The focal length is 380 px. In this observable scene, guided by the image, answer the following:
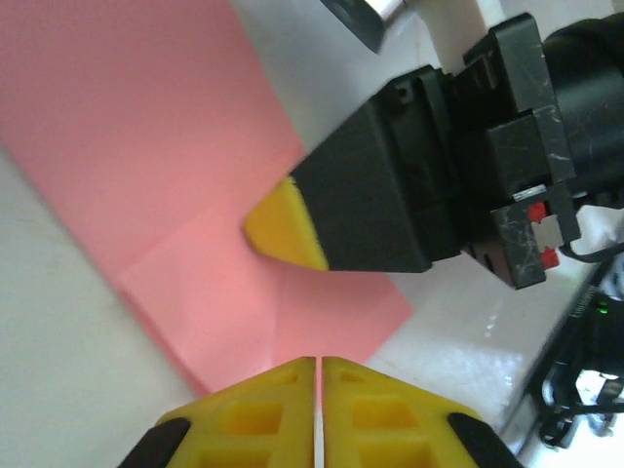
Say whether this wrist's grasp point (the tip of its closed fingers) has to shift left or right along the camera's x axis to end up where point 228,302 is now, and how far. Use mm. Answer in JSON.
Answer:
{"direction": "left", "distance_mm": 35}

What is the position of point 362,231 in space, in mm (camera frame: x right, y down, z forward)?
(16, -1, 126)

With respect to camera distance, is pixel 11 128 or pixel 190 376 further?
pixel 190 376

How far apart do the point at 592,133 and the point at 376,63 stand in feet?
0.39

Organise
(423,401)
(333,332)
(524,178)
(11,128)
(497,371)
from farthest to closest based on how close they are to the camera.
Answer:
(497,371) → (333,332) → (11,128) → (524,178) → (423,401)

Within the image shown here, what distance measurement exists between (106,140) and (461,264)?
20.2 centimetres

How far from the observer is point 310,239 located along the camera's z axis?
0.13m

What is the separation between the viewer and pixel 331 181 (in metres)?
0.12

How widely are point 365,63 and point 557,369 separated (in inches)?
10.39

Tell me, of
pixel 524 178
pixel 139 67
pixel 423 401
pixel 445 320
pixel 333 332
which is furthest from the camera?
pixel 445 320

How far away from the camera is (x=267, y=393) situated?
0.07m

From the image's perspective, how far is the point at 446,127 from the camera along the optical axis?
4.76 inches

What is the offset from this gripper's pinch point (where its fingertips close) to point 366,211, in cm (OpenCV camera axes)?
(1.6, -4.2, 3.0)

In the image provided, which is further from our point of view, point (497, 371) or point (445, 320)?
point (497, 371)

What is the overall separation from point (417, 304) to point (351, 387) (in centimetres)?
15.2

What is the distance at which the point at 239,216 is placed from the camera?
158 millimetres

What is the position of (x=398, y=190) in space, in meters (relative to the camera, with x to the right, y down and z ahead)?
(0.027, -0.013, 0.120)

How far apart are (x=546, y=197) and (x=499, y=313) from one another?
0.619ft

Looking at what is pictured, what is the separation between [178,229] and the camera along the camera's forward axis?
0.14 m

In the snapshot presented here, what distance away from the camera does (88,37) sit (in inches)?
5.05

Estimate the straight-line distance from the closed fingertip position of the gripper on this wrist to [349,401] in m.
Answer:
0.03

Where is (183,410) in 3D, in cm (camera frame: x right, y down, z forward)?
(-2.3, 3.1, 6.7)

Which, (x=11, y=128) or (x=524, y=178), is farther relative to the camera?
(x=11, y=128)

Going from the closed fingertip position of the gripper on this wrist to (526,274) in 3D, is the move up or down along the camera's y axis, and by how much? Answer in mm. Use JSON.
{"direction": "up", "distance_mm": 24}

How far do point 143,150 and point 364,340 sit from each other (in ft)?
0.44

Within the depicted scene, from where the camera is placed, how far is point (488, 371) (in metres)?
0.25

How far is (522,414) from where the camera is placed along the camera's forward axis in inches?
10.88
